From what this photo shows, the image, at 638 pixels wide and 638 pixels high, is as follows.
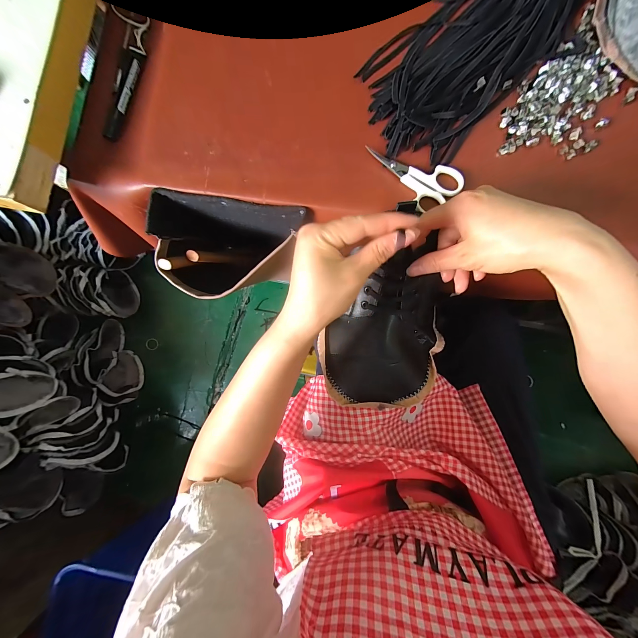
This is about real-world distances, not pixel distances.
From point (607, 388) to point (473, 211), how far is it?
0.185 metres

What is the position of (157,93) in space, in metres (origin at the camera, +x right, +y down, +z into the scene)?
(-0.224, -0.313, 0.372)

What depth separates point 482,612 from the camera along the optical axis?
18.3 centimetres

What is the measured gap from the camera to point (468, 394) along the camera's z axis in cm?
42.2

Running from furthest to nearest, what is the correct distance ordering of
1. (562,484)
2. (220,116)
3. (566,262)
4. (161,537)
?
(562,484) > (220,116) > (161,537) > (566,262)

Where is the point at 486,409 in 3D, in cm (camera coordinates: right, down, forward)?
(24.9, 13.4, 40.0)

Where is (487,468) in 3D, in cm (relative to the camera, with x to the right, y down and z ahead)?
(21.9, 19.4, 34.8)

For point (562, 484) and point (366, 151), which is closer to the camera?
point (366, 151)

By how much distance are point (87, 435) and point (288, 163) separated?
40.90 inches

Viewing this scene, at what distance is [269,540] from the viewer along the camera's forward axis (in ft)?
0.780

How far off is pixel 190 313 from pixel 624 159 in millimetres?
1177

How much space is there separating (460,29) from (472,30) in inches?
0.57

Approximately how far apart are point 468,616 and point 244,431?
0.687 ft

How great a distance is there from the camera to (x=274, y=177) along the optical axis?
32.9 centimetres

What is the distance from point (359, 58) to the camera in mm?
327

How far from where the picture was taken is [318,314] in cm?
20.8

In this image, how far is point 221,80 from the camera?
35.4cm

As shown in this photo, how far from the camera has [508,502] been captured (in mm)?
333

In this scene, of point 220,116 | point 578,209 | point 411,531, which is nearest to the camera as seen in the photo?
point 411,531

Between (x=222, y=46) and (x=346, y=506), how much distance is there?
635mm

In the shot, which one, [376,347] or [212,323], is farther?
[212,323]

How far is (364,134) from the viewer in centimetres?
32.2

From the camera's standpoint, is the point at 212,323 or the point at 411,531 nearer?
the point at 411,531
